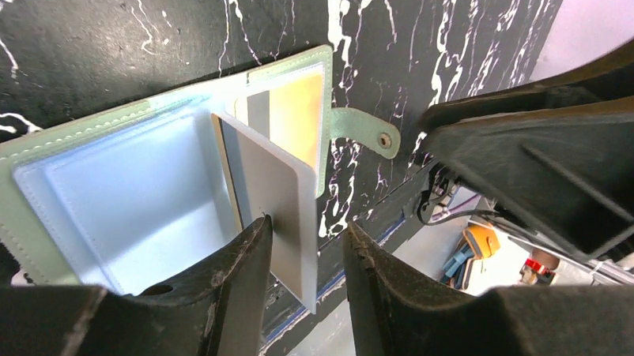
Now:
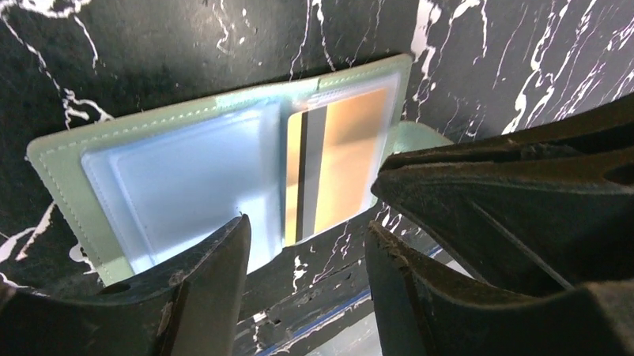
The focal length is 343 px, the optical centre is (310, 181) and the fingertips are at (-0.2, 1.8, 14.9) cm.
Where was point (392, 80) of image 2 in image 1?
[317, 69]
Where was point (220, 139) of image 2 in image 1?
[158, 139]
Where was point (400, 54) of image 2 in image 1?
[320, 45]
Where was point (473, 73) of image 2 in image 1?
[389, 59]
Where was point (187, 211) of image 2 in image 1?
[137, 218]
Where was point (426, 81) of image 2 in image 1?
[348, 69]
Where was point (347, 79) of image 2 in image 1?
[274, 71]
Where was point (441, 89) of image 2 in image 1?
[363, 75]
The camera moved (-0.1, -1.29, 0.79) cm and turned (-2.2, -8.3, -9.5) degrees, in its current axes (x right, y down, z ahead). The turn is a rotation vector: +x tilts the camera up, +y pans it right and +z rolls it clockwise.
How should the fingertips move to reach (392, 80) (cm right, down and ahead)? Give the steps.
In image 1: (317, 69)
Lens distortion: small
Without the rotation = (317, 69) rotated by (2.2, 8.3, 9.5) degrees = (388, 59)
Disparity in y = 59 - 80 = -21 px
Pixels from centre = 59 - 181 = -122 px
Depth = (focal length * move down - pixels from centre * move ahead) / disparity = (343 * (-1.29) - (-122) * 0.79) / (-21) = (-442.47 - (-96.38)) / (-21) = -346.09 / (-21) = 16.5 cm
Right of the camera = (x - centre x) * depth / focal length = (392 - 310) * 16.5 / 343 = 3.9 cm
Down from the camera = (y - centre y) * depth / focal length = (80 - 181) * 16.5 / 343 = -4.9 cm
Offset = (right, down, depth) - fingertips = (3.9, -4.9, 16.5) - (-0.2, 1.8, 14.9) = (4.1, -6.7, 1.6) cm
Is that point where the fingertips would close? no
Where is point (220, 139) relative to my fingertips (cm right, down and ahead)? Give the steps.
In image 1: (158, 139)
Lens distortion: small
Without the rotation = (158, 139) rotated by (2.2, 8.3, 9.5) degrees = (223, 108)
Disparity in y = 108 - 139 = -31 px
Pixels from centre = 108 - 181 = -73 px
Depth = (focal length * move down - pixels from centre * move ahead) / disparity = (343 * (-1.29) - (-73) * 0.79) / (-31) = (-442.47 - (-57.67)) / (-31) = -384.8 / (-31) = 12.4 cm
Right of the camera = (x - centre x) * depth / focal length = (220 - 310) * 12.4 / 343 = -3.3 cm
Down from the camera = (y - centre y) * depth / focal length = (139 - 181) * 12.4 / 343 = -1.5 cm
Offset = (right, down, depth) - fingertips = (-3.3, -1.5, 12.4) - (-0.2, 1.8, 14.9) = (-3.1, -3.3, -2.5) cm
Is that point where the fingertips would close? no
